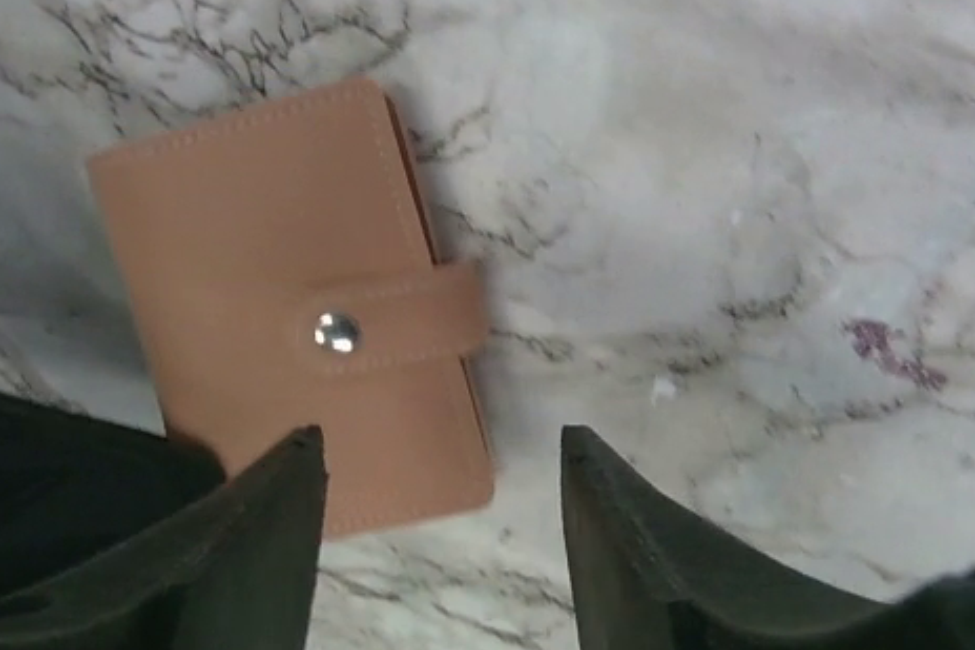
the card holder at x=288, y=301 range from camera: 190 mm
the metal stud at x=337, y=331 fingertip range: 50 mm
lateral move to align with the card holder at x=288, y=301: 36 mm left
